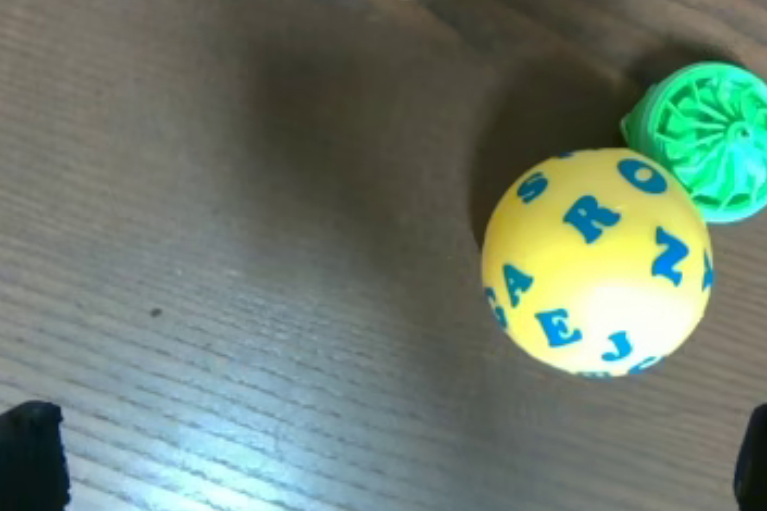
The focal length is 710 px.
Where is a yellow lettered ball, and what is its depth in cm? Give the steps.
Position in the image: (596, 238)
Opposite edges: (517, 182), (679, 345)
Size in pixels = √((679 − 517)² + (345 − 182)²) = 230 px
Actual size ≈ 6.2 cm
Distance from the camera = focal length × actual size / size in pixels = 710 × 6.2 / 230 = 19.1 cm
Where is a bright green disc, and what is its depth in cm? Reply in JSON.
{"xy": [707, 125], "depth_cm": 22.0}
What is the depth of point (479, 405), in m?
0.237
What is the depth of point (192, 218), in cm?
23.3
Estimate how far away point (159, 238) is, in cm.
23.2
